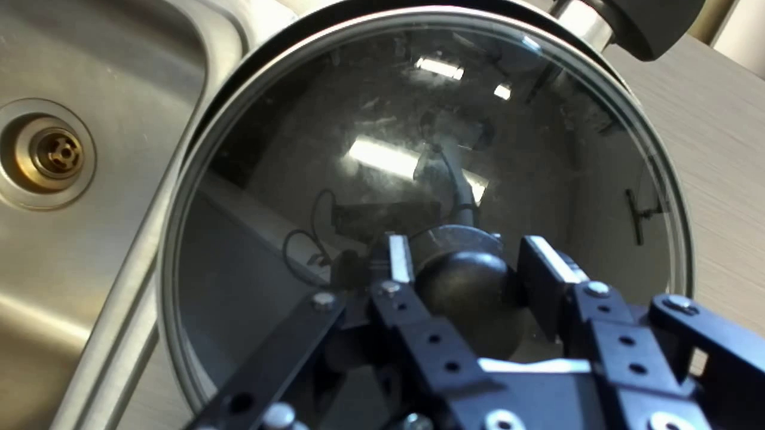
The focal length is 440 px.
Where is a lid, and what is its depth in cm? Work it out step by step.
Pixel: (431, 120)
Opposite edges: (167, 236), (650, 127)
Size in pixels = √((650 − 167)² + (236 − 127)²) = 495 px
True size ≈ 23.8 cm
Depth = focal length × true size / size in pixels = 440 × 23.8 / 495 = 21.2 cm
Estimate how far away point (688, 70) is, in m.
0.316
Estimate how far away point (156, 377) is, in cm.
31.8
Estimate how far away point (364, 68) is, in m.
0.213
